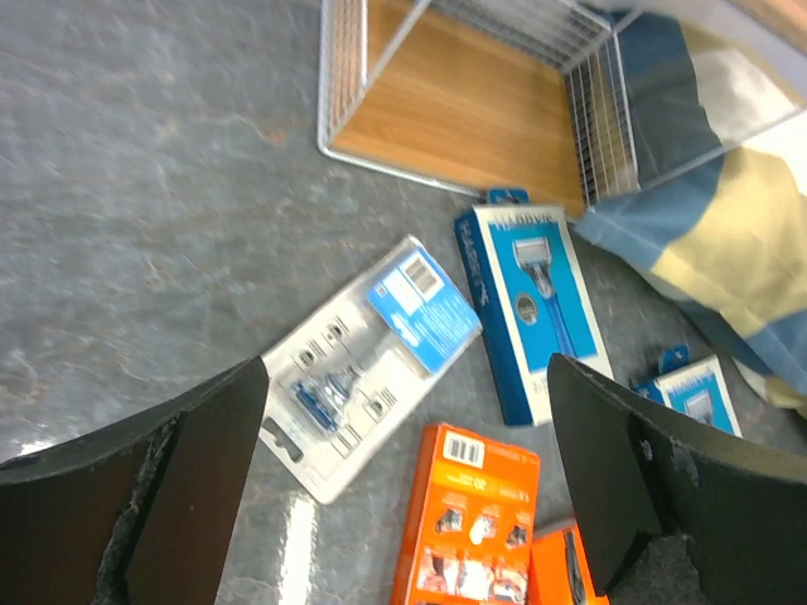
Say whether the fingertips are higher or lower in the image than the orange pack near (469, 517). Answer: higher
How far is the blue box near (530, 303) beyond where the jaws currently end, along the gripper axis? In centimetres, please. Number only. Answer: 19.4
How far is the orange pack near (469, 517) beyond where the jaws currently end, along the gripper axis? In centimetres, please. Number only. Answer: 2.7
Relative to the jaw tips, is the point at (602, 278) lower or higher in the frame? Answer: higher
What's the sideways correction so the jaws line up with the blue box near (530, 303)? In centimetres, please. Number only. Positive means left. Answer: -10.6
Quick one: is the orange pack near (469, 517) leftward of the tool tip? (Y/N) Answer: N
